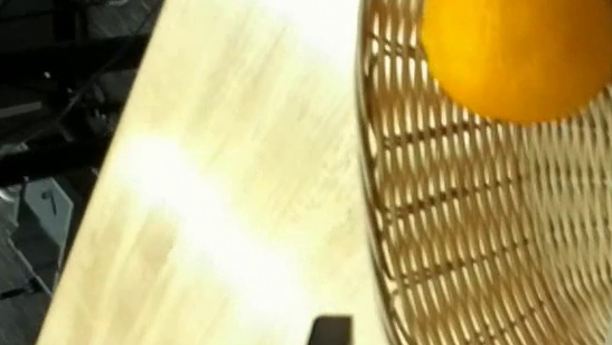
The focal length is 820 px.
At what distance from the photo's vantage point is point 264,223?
0.410 metres

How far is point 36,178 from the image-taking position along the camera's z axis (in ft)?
5.611

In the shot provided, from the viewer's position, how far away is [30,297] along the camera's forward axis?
2.865 m

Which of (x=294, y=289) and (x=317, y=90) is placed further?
(x=294, y=289)

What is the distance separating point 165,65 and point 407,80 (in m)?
0.188

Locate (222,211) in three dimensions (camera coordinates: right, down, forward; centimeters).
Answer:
(-4.2, 2.0, 43.2)

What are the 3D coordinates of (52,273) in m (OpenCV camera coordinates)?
(-0.759, 0.314, 2.616)

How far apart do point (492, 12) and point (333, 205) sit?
15.6cm

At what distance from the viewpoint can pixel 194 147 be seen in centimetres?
43.7

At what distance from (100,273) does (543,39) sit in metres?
0.386

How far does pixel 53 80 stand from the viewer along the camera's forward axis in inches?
62.03

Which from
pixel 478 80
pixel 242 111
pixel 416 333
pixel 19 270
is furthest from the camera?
pixel 19 270

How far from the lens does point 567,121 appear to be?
0.896ft

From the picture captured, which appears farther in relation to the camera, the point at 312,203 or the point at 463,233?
the point at 312,203

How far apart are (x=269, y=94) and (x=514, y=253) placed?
0.150 meters

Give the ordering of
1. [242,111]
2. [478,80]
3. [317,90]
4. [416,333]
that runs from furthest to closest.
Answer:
[242,111] → [317,90] → [416,333] → [478,80]

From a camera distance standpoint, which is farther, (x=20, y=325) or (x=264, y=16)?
(x=20, y=325)

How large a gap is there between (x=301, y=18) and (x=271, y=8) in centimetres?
1.9

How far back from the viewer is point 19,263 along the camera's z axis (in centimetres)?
292.2

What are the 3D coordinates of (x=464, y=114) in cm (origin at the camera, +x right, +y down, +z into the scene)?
(5.6, -2.0, 28.8)

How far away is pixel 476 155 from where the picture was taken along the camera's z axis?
0.287 m

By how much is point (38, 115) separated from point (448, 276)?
6.972 feet

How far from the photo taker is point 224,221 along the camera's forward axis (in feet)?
1.419
